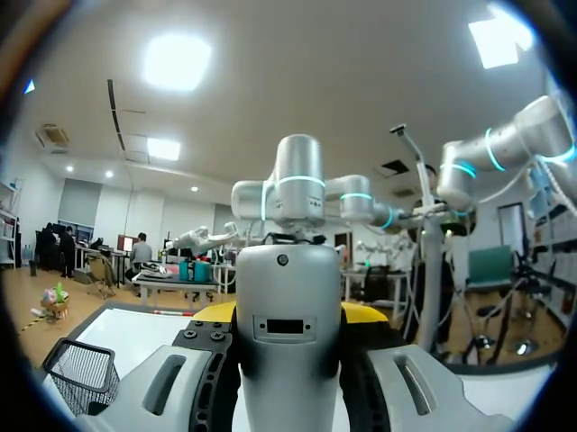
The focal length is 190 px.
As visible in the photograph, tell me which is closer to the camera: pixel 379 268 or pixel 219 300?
pixel 379 268

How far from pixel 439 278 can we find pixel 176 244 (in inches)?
74.48

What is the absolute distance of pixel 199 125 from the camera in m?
2.14

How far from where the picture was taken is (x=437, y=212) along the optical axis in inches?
28.67

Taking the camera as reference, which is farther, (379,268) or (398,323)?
(379,268)

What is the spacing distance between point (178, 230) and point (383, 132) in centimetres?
470.4

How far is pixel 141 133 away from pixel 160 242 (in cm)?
270.4

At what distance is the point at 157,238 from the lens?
147.53 inches

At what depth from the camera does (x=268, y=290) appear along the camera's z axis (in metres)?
0.07

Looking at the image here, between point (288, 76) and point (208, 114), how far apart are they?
44.51 inches

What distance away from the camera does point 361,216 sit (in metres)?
0.70

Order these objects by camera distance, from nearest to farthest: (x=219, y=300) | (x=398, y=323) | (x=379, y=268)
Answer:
(x=398, y=323)
(x=379, y=268)
(x=219, y=300)

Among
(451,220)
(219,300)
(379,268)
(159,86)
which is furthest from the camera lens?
(219,300)

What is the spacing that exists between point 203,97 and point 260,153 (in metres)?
1.39

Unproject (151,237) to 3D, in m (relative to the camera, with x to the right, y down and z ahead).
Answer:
(-3.396, 0.349, 3.672)

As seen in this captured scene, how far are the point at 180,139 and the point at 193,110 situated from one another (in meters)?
0.76

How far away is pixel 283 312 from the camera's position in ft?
0.23

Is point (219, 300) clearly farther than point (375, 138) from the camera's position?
Yes

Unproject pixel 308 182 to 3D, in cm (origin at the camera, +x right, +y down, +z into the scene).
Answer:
(2.8, -7.3, 34.0)

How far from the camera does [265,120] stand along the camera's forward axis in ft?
7.05

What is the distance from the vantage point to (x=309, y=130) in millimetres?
2318

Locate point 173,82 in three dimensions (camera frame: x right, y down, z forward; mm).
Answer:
(-1219, -1433, 1252)

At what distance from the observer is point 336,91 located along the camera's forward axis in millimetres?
1616
